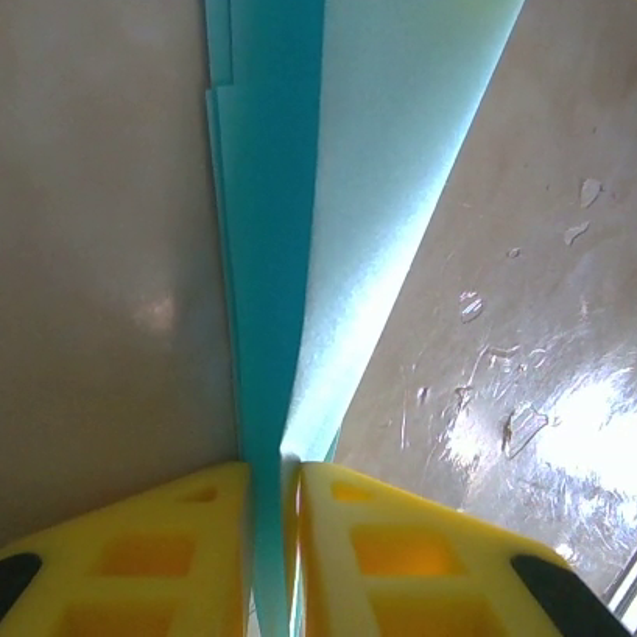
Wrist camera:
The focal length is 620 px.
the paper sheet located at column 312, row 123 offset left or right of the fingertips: 0.5 centimeters right
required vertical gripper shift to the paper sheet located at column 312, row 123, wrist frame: 5.3 centimeters up
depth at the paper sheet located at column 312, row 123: 8.2 centimeters
